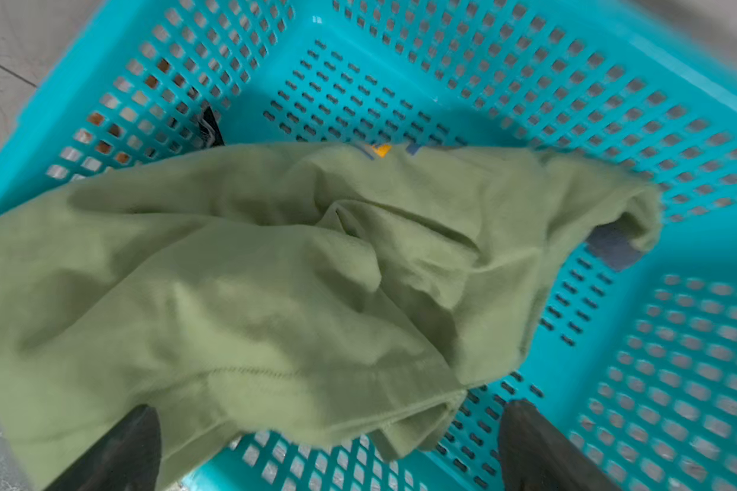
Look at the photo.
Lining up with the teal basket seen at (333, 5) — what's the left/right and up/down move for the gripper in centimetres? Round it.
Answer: right by 1, then up by 8
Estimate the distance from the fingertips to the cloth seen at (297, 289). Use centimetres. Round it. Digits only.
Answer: 9
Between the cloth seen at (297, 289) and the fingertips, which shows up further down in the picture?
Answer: the fingertips
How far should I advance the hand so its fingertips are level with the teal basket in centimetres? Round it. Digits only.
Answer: 24
